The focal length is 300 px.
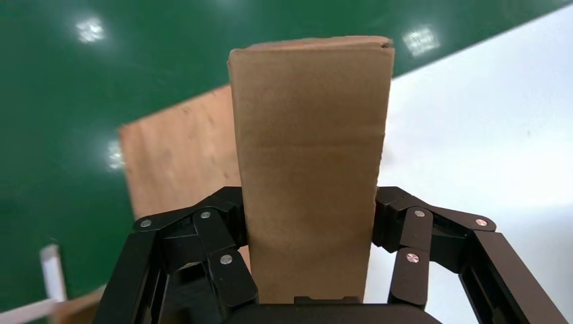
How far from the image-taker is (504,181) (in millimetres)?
533

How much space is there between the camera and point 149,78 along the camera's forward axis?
0.613m

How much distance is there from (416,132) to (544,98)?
0.248 metres

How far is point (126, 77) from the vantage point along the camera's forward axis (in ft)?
2.023

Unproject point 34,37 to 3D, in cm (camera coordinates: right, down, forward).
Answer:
(-55.0, -27.9, 63.4)

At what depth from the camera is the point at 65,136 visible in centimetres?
62.2

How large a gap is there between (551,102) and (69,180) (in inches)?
38.27

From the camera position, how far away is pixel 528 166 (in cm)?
53.6

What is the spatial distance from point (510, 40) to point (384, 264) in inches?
19.21

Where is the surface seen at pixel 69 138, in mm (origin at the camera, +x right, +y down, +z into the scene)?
(-463, -59, 621)

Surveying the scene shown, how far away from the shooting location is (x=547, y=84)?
21.56 inches

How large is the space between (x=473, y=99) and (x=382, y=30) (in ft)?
0.720

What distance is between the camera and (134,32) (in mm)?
617

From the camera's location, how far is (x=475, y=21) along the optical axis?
1.862ft

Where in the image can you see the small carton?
[311, 155]
